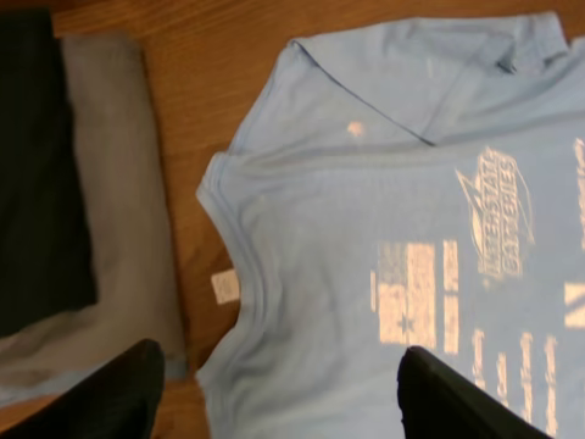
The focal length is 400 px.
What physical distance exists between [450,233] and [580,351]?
15.3 cm

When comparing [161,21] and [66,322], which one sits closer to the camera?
[66,322]

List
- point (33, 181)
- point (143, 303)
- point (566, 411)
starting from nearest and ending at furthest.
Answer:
point (33, 181)
point (143, 303)
point (566, 411)

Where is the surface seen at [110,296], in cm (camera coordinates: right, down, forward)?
(-13.9, 5.9, 29.7)

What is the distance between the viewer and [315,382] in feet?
1.163

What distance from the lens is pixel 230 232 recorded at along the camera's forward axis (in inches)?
14.34

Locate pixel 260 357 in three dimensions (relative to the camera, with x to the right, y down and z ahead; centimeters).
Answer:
(-2.9, 12.5, 35.7)

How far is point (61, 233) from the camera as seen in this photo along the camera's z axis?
0.901 ft

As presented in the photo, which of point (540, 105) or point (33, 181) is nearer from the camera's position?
point (33, 181)

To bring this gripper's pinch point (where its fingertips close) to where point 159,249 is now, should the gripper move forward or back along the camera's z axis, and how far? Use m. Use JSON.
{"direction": "forward", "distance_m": 0.222}

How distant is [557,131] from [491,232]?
0.111 meters

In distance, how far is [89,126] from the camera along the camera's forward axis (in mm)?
309

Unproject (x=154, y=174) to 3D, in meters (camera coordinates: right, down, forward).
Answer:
(-0.114, -0.037, 0.324)

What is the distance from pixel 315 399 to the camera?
1.159 ft

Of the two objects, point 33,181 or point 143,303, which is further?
point 143,303

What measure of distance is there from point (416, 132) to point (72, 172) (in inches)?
11.51

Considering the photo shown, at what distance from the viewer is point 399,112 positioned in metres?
0.367

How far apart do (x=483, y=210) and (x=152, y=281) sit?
29.2 cm

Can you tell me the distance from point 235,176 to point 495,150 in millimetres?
239

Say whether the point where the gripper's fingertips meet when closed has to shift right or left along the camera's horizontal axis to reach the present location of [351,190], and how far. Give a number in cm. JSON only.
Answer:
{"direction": "right", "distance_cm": 5.7}

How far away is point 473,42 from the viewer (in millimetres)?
370

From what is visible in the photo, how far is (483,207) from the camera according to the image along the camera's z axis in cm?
36.0

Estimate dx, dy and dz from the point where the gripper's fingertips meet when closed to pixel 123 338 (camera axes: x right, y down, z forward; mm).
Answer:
(-127, 57, 205)

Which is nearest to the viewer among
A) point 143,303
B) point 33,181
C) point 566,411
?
point 33,181

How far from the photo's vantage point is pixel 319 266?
14.20 inches

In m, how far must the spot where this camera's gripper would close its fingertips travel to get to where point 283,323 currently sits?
0.270

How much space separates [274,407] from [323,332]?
81 mm
